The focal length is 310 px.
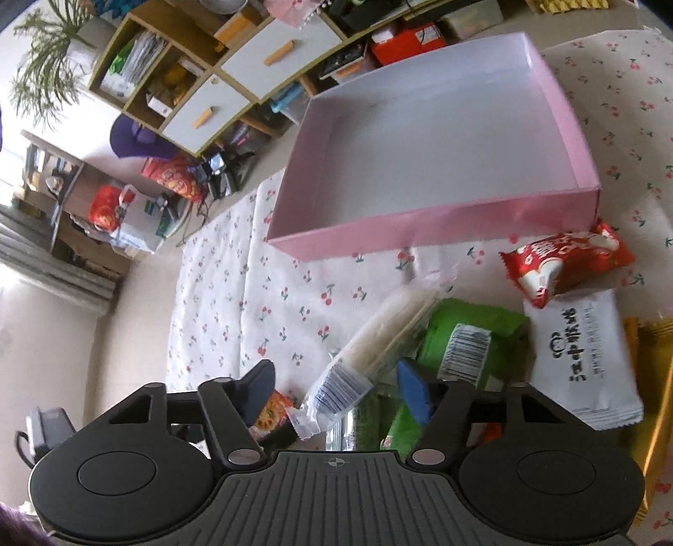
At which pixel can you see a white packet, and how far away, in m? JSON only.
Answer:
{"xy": [589, 357], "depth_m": 0.113}

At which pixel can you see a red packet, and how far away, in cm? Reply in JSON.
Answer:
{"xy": [563, 260], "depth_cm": 13.3}

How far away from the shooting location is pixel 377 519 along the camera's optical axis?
40mm

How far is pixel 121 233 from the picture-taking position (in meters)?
1.428

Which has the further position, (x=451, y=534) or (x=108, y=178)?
(x=108, y=178)

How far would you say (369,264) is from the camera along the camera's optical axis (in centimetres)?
24.7

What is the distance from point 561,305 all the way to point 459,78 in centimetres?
23.9

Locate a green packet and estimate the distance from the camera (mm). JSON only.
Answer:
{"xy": [471, 336], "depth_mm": 143}

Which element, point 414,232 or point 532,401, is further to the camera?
point 414,232

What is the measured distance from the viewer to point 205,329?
0.372 metres

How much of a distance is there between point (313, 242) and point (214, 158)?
1.079 m

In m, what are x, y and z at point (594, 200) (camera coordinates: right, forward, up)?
(0.140, 0.124, 0.049)

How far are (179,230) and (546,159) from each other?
1651 millimetres

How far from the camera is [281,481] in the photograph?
0.161 feet

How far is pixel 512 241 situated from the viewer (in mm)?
180

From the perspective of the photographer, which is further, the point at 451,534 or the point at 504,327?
the point at 504,327

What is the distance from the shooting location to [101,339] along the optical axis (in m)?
1.953

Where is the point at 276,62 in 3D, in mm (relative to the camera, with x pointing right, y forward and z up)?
(-196, 795, 725)

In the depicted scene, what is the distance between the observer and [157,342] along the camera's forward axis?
128.9cm

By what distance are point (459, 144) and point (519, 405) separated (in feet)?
0.755

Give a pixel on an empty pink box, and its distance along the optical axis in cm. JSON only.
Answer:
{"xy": [438, 139], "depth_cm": 24.7}
